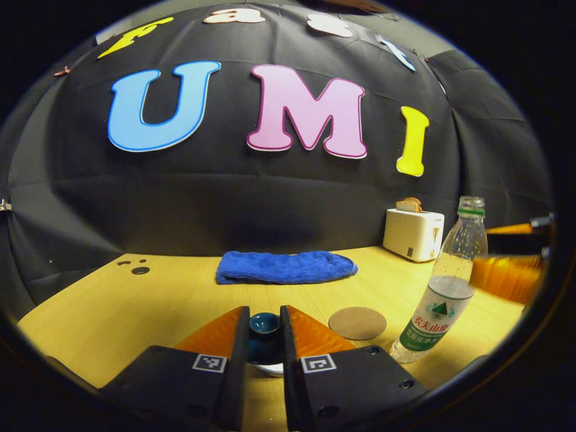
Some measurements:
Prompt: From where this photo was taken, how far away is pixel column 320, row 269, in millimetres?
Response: approx. 461 mm

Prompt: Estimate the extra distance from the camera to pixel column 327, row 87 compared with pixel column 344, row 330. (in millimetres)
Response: approx. 198 mm

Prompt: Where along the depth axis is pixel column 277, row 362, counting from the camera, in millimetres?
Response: approx. 88 mm

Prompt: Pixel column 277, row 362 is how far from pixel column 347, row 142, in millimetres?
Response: approx. 559 mm

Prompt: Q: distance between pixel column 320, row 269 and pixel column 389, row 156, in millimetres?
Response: approx. 447 mm

